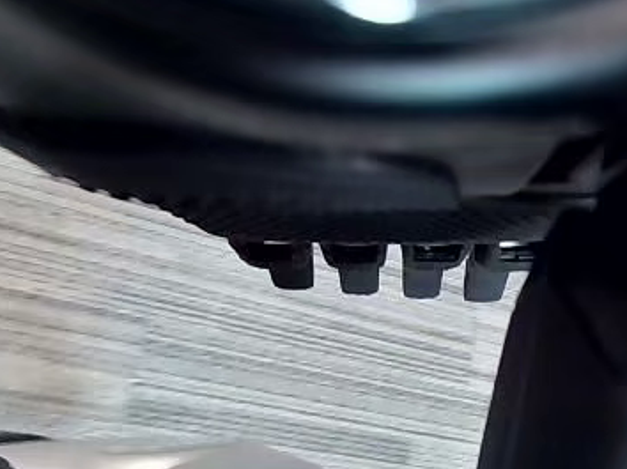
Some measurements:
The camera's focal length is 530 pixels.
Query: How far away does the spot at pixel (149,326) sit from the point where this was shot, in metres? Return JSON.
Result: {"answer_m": 0.528}
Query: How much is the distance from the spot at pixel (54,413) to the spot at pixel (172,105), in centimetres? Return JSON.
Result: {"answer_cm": 51.5}
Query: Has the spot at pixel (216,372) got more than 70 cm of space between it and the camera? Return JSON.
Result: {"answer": false}
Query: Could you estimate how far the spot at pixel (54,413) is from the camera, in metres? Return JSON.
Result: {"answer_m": 0.486}
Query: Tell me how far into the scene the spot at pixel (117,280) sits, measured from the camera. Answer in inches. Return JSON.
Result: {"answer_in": 21.0}
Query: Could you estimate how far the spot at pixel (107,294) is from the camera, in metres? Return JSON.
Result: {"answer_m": 0.528}
